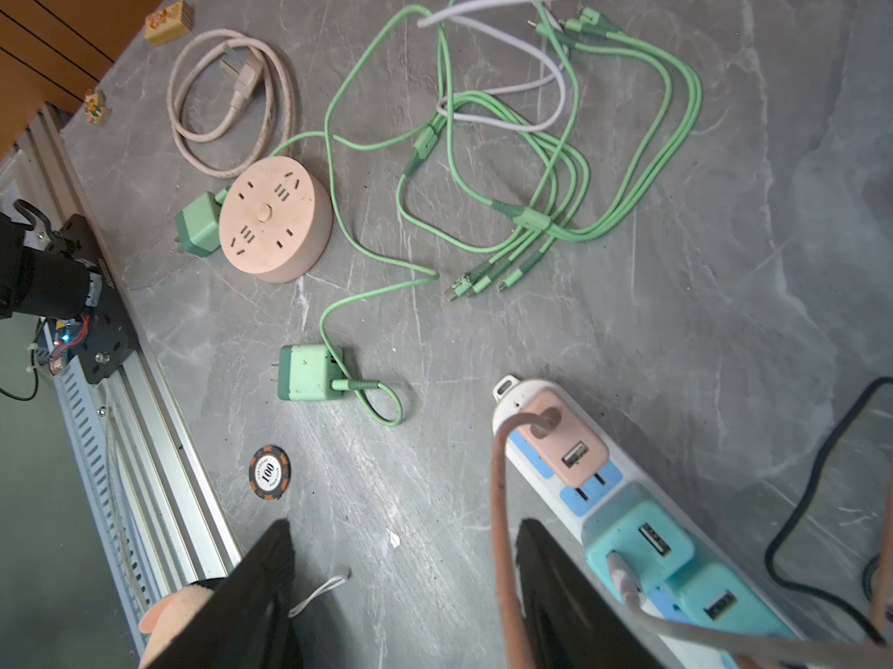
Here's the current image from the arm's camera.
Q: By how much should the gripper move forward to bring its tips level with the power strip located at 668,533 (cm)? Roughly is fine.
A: 5
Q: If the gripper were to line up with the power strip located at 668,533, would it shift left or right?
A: right
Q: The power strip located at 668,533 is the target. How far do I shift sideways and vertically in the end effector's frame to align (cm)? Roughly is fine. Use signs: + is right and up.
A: 11, -6
